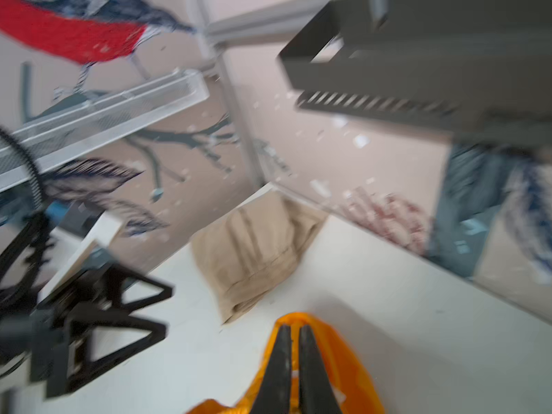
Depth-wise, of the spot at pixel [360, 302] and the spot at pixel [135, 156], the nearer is the spot at pixel [360, 302].
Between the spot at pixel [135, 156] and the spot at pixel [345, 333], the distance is 60 cm.
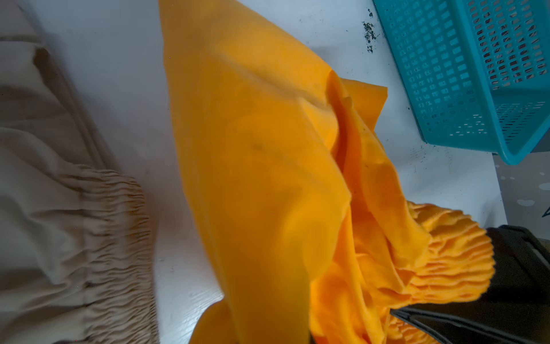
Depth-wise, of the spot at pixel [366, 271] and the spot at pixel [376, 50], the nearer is the spot at pixel [366, 271].
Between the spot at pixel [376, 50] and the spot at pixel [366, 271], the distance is 33 cm.
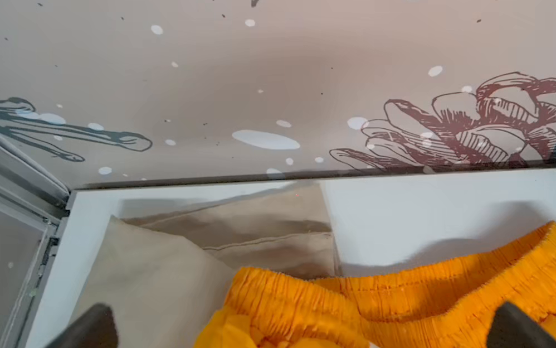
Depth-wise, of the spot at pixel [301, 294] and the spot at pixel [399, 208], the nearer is the spot at pixel [301, 294].
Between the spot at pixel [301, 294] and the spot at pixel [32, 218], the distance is 34 cm.
